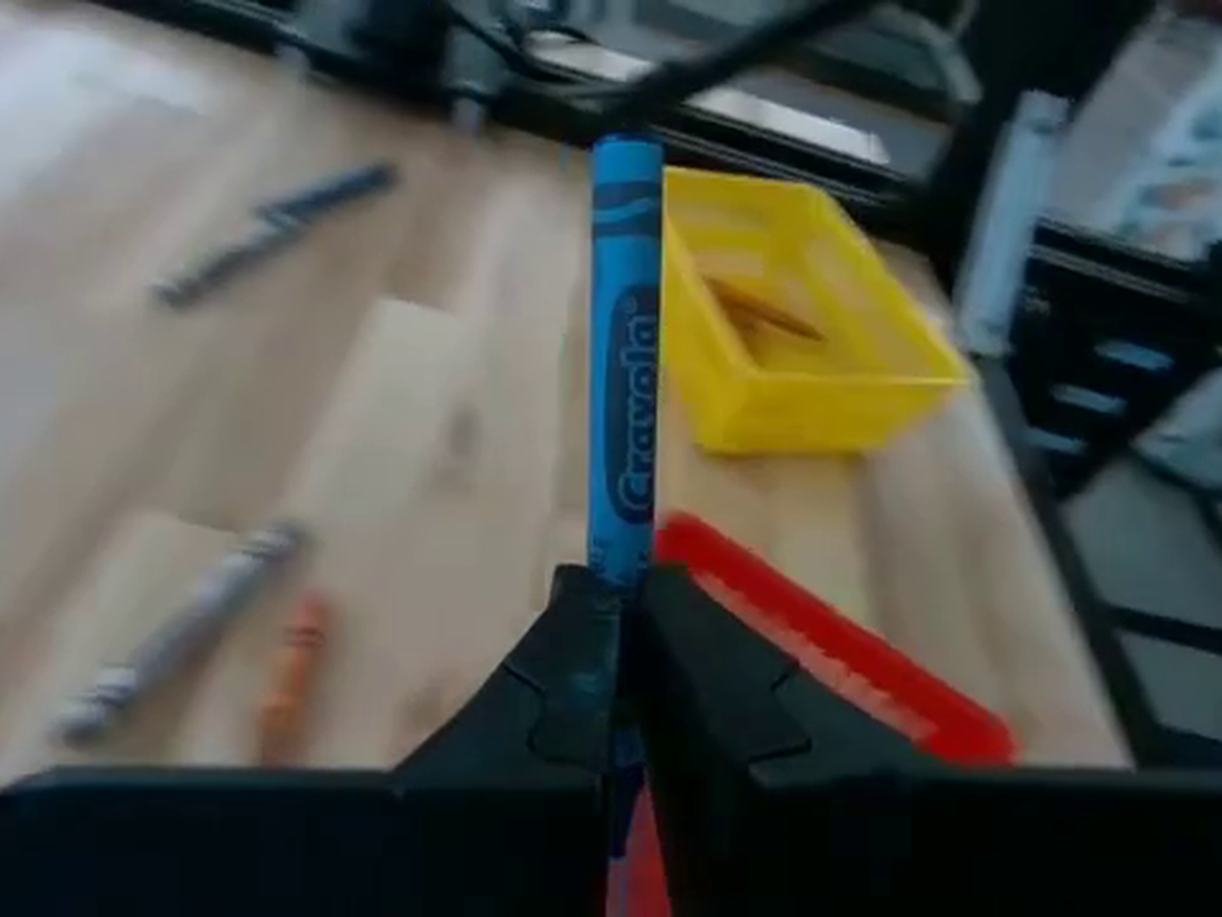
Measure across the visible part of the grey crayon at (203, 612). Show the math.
True span ≈ 8.8 cm
Edge pixels: (65, 737), (298, 527)
Span in pixels = sqrt((298 - 65)^2 + (737 - 527)^2) = 314 px
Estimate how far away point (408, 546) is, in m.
0.28
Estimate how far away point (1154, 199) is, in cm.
226.1
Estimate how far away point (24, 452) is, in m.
0.27
